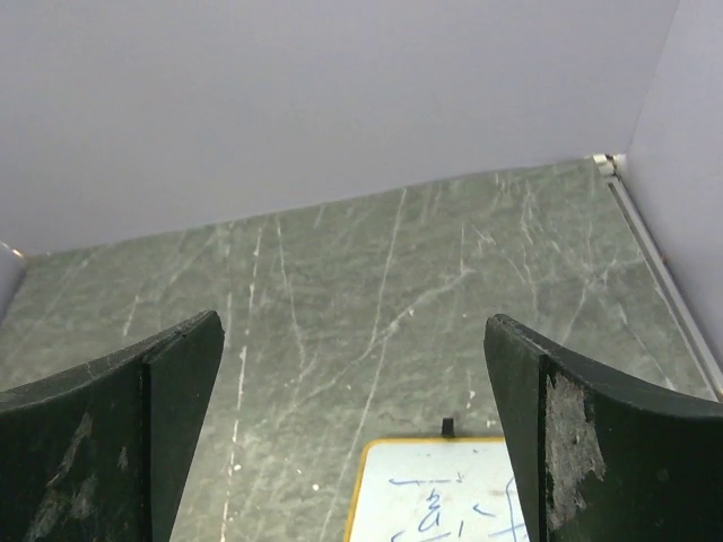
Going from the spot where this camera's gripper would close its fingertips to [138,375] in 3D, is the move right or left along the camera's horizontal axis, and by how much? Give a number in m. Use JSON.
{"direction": "left", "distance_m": 0.047}

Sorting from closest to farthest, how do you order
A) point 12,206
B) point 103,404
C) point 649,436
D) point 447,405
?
point 649,436
point 103,404
point 447,405
point 12,206

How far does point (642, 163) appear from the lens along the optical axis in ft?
2.304

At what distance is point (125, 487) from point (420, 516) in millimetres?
411

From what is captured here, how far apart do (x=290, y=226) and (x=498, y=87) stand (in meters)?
0.416

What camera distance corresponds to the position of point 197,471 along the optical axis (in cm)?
58.7

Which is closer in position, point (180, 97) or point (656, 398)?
point (656, 398)

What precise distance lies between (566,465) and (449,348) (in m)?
0.535

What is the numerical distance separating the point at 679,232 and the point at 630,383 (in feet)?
2.184

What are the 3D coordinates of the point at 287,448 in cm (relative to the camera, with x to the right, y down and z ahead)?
(-10.8, 23.7, 58.0)

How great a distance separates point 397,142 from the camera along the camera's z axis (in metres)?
0.729

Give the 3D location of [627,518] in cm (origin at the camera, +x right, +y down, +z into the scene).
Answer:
(4.2, 4.1, 7.1)

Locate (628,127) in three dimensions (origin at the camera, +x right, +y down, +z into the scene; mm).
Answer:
(420, -229, 714)

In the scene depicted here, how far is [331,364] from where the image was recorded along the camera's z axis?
636 mm

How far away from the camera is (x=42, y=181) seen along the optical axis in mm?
759

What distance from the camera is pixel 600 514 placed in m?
0.077

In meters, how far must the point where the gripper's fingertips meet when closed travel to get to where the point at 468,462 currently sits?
0.407

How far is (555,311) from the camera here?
2.016ft

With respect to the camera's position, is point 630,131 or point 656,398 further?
point 630,131

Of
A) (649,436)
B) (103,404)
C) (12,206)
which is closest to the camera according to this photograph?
(649,436)

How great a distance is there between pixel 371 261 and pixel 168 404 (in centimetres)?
62.1

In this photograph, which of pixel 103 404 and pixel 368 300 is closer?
pixel 103 404

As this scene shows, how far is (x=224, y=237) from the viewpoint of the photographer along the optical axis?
0.827 m

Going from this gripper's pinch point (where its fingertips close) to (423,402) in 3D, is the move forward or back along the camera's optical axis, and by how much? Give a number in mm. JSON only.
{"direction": "forward", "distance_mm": 430}

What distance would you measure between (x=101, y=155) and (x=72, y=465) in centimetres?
78.4

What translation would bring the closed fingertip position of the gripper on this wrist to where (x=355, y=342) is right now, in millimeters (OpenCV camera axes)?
(-18, 92, 500)

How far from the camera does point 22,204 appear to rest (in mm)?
803
